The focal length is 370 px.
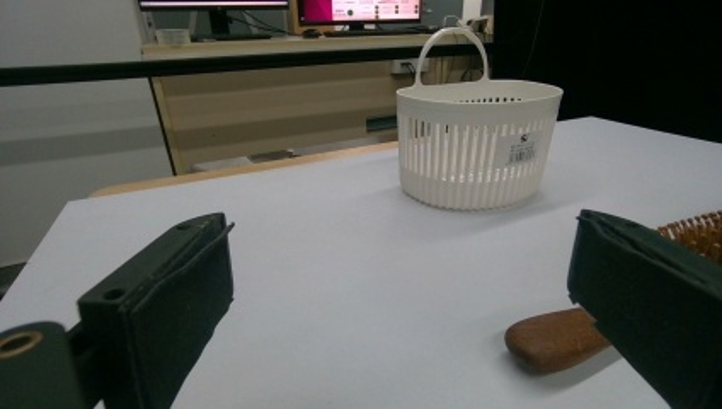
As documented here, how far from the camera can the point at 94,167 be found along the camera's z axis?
1234 millimetres

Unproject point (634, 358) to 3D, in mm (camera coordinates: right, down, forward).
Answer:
(56, 31, 75)

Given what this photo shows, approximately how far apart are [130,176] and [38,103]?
322mm

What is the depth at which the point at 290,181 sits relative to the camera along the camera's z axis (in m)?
0.431

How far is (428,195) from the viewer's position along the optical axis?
35.2cm

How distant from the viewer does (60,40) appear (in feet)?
3.518

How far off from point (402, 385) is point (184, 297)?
0.142 metres

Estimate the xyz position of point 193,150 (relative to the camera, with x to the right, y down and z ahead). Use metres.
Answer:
(-0.635, -0.204, 1.391)

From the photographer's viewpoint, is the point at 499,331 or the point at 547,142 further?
the point at 547,142

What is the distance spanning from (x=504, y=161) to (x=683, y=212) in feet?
0.573

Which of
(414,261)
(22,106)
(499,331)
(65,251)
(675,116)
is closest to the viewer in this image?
(499,331)

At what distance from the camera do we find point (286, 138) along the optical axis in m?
1.530

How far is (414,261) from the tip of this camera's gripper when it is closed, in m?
0.170

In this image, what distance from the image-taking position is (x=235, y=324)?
0.729ft

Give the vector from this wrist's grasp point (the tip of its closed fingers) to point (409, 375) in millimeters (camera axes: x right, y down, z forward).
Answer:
(15, 79, 72)

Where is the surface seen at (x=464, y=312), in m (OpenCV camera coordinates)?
(0.063, 0.066, 0.226)

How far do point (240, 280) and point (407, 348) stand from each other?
12.8 cm

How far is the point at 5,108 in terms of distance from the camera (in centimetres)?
108.8

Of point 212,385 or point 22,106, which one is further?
point 22,106

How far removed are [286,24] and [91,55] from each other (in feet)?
3.091

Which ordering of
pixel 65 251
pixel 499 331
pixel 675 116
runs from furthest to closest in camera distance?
pixel 675 116 > pixel 65 251 > pixel 499 331

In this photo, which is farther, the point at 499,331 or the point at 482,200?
the point at 482,200

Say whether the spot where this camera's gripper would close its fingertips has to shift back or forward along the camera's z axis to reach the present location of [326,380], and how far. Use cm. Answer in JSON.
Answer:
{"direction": "forward", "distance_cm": 7.1}

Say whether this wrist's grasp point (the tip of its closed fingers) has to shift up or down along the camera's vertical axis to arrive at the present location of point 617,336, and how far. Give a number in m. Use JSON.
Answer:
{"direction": "down", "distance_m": 0.021}

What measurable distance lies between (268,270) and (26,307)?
0.510ft

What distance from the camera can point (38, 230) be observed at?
1233 millimetres

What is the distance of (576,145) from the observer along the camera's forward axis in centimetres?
51.7
